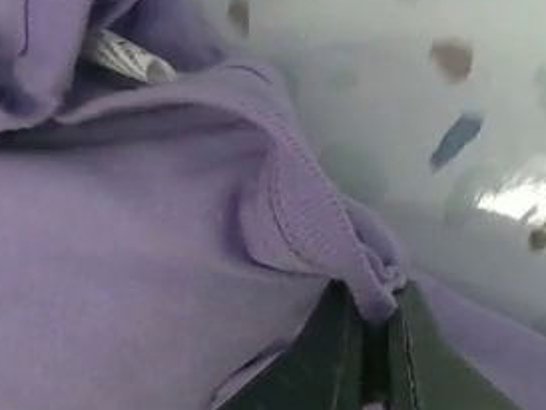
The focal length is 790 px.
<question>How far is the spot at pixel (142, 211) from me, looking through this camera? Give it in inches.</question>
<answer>About 6.7 inches.</answer>
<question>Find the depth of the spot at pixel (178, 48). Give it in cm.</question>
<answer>About 18.3 centimetres.</answer>
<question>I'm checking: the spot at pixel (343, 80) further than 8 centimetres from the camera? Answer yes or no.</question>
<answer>Yes.</answer>
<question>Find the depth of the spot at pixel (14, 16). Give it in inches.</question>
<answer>About 6.4 inches.</answer>
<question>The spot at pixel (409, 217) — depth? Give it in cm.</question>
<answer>About 19.6 centimetres.</answer>
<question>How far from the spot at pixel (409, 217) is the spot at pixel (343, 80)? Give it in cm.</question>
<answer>About 3.8 centimetres.</answer>
